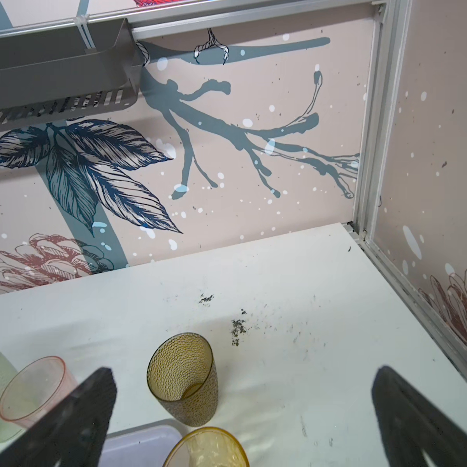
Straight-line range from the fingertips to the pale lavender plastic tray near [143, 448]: 33.2 centimeters.
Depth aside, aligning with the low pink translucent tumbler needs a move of 27.7 centimeters left and 25.7 centimeters down.
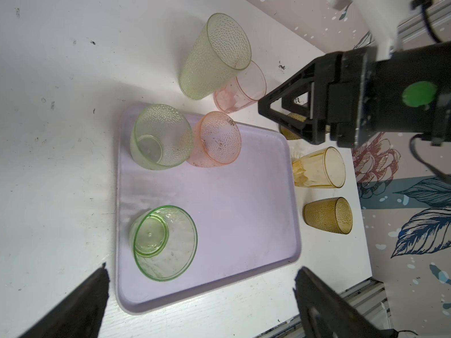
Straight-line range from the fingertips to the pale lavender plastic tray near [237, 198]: 28.5 centimeters.
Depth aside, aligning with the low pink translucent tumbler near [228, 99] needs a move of 5.3 centimeters right and 3.3 centimeters up.
